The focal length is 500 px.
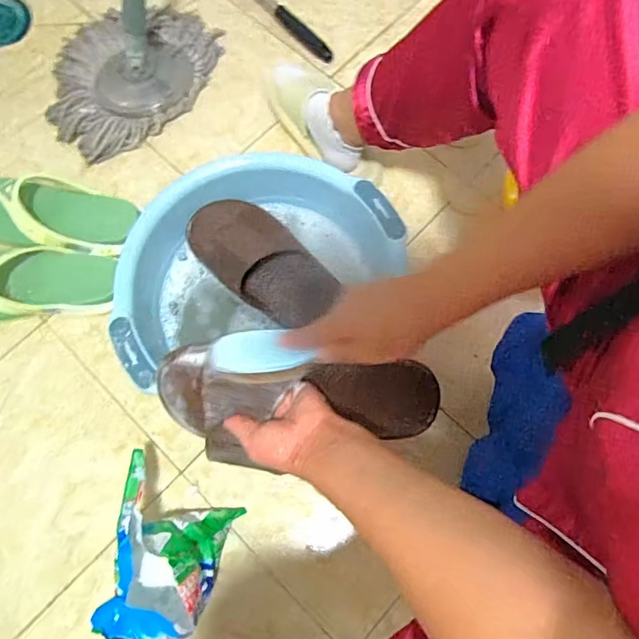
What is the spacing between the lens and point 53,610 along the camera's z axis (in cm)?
62.9

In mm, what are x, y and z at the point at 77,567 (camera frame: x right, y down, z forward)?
(-305, 312, 637)

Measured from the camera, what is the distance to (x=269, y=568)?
2.159 feet

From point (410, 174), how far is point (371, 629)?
66.8 cm

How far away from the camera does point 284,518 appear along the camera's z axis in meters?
0.679

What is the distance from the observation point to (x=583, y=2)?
37.2 centimetres

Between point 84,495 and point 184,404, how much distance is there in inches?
10.08

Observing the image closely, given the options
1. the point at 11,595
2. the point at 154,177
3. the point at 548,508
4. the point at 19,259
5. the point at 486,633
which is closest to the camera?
the point at 486,633

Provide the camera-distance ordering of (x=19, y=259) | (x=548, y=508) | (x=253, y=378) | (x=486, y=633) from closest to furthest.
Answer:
(x=486, y=633)
(x=548, y=508)
(x=253, y=378)
(x=19, y=259)

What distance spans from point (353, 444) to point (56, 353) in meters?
0.534

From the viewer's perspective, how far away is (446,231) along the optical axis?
805 millimetres

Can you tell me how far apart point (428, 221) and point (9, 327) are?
2.178 ft

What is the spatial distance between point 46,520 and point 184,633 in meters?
0.259

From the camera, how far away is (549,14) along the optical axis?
0.384 m

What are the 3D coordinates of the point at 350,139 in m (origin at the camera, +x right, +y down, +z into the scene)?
(0.045, -0.265, 0.730)

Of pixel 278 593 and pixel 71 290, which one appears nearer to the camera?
pixel 278 593

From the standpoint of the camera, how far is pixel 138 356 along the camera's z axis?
0.590 m

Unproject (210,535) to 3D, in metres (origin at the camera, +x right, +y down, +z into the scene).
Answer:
(-0.136, 0.269, 0.629)

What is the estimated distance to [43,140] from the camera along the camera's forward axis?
2.765ft

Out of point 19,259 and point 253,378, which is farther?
point 19,259

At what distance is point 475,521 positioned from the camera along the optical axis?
0.992 ft

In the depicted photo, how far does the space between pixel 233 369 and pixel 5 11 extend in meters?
0.938

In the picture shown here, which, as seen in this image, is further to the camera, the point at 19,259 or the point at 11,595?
the point at 19,259
